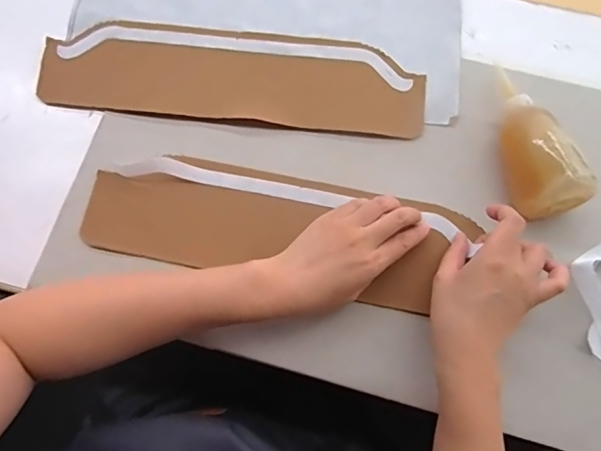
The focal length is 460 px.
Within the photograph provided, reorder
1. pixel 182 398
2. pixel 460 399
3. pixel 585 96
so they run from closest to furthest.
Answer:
pixel 460 399, pixel 585 96, pixel 182 398

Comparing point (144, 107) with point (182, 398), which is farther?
point (182, 398)

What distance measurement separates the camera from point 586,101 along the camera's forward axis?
482 mm

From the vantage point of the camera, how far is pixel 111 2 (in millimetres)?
528

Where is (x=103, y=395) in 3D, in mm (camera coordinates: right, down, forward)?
(-240, 208, 572)

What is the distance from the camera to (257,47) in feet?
1.678

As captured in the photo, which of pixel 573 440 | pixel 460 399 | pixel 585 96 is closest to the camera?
pixel 460 399

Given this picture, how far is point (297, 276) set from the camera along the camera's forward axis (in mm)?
393

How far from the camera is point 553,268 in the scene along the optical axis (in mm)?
392

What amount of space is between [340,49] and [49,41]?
31.8cm

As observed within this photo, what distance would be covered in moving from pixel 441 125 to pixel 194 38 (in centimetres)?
28.7

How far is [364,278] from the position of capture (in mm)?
395

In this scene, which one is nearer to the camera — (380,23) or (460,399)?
(460,399)

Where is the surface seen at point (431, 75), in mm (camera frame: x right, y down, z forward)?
(141, -160, 494)

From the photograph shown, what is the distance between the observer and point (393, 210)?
1.345 ft

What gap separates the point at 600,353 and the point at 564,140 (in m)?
0.196

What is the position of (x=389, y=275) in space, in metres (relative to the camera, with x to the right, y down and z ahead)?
(0.085, 0.048, 0.437)

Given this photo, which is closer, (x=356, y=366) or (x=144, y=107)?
(x=356, y=366)

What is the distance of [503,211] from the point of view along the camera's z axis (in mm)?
402

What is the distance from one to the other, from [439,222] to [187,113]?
288 millimetres

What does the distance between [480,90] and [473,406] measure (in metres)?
0.320

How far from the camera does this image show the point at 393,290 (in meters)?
0.432

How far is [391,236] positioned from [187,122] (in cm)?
25.1
